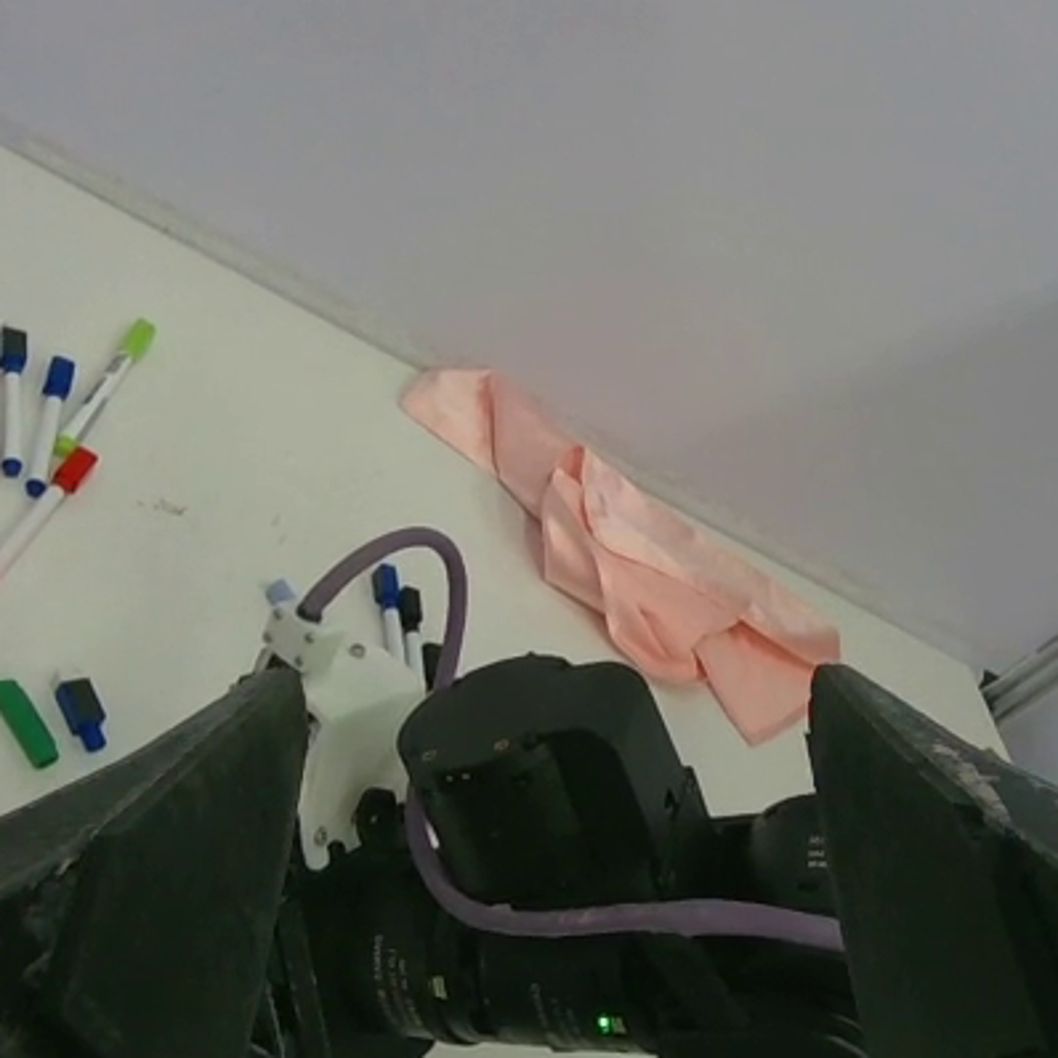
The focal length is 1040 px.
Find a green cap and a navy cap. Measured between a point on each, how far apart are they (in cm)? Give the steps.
Green cap: at (25, 721), depth ≈ 44.0 cm
Navy cap: at (81, 711), depth ≈ 45.8 cm
Offset in the image plane ≈ 1.6 cm
Depth offset = 45.8 − 44.0 = 1.8 cm
Distance = √(offset in the image plane² + depth offset²) = √(1.6² + 1.8²) = 2.4 cm
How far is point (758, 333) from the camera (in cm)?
84.2
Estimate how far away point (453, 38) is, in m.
0.676
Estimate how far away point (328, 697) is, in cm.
34.1
